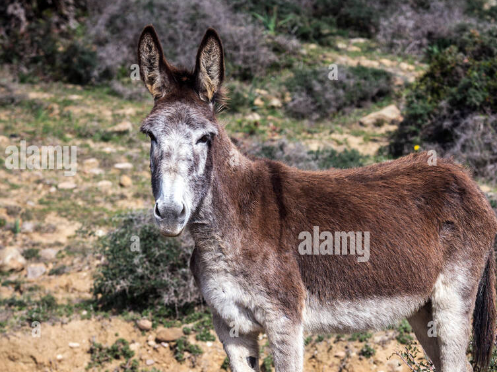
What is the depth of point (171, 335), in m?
9.332
